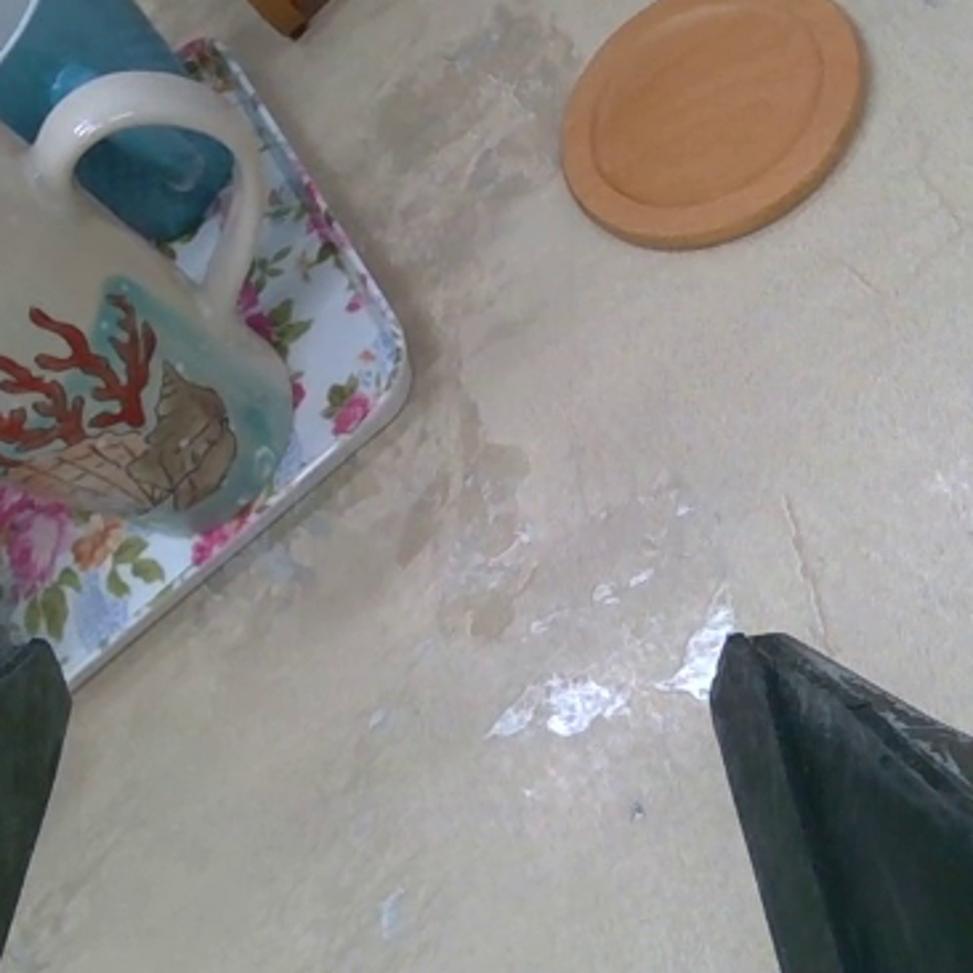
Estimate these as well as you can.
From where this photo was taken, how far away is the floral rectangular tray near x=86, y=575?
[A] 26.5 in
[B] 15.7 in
B
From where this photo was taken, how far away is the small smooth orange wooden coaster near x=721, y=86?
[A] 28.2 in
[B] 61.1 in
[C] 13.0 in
C
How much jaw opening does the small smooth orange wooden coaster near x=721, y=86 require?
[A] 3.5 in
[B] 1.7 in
A
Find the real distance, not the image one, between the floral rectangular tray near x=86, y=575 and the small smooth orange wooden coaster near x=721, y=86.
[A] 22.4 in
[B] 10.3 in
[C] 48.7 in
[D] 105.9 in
B
